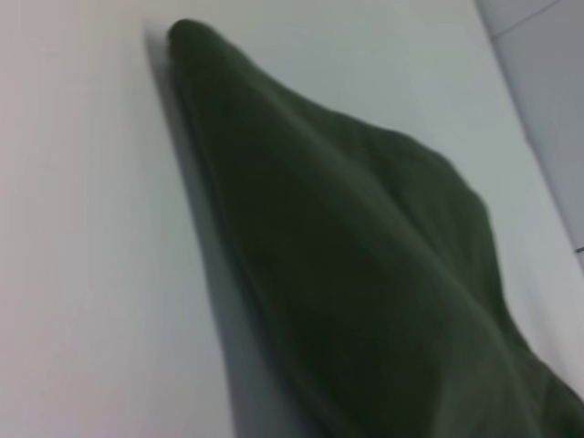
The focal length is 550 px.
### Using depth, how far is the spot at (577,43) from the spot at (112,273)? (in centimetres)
Looks like 87.7 centimetres.

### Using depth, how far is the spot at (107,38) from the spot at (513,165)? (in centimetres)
Looks like 61.9 centimetres.

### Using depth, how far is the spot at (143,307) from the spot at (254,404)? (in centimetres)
Looks like 5.8 centimetres.

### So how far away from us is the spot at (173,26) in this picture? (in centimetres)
Around 25.8 centimetres.

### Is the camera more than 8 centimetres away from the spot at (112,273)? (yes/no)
yes

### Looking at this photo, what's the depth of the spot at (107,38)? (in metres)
Somewhere near 0.224 metres.

